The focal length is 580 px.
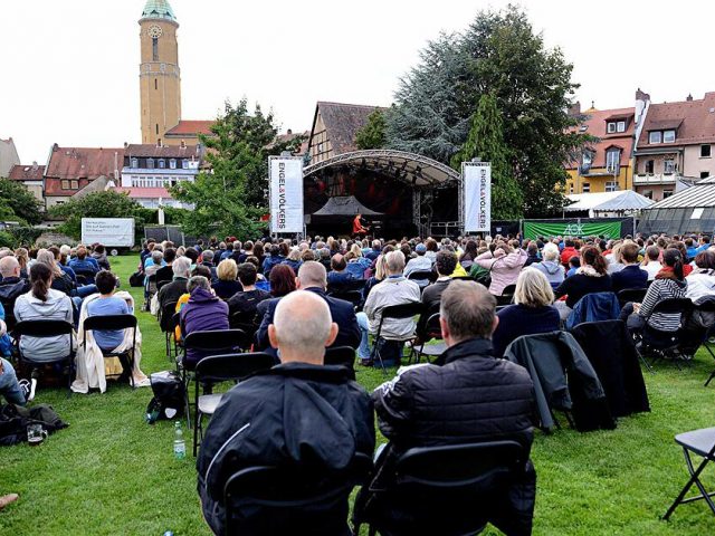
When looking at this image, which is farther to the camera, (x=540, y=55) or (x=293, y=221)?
(x=540, y=55)

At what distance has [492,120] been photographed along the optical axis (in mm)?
28790

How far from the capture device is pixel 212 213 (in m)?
21.0

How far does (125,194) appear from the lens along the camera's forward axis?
4088 cm

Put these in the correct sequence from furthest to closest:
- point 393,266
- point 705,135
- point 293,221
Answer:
point 705,135, point 293,221, point 393,266

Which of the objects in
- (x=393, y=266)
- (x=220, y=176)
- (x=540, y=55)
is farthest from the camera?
(x=540, y=55)

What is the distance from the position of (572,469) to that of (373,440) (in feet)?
7.66

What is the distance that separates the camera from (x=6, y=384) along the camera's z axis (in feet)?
14.5

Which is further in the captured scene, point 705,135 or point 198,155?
point 198,155

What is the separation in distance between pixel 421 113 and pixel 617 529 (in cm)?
2935

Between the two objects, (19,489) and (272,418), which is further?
(19,489)

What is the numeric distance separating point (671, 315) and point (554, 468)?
3.18 m

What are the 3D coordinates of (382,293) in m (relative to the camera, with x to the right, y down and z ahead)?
(0.29, 0.29, 6.68)

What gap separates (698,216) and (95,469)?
26.9 metres

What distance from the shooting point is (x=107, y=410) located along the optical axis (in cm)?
547

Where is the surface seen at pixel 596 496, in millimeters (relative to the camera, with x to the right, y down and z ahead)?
(1471, 1409, 3631)

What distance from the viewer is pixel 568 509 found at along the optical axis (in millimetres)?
3469

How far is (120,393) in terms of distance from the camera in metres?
6.01

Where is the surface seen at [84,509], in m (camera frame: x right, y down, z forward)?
(-1.67, 1.48, 3.54)

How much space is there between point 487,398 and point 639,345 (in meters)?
5.85

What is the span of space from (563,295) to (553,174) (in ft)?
86.3

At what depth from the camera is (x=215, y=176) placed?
21584 millimetres

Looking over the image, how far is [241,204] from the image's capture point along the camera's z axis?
22.3 m
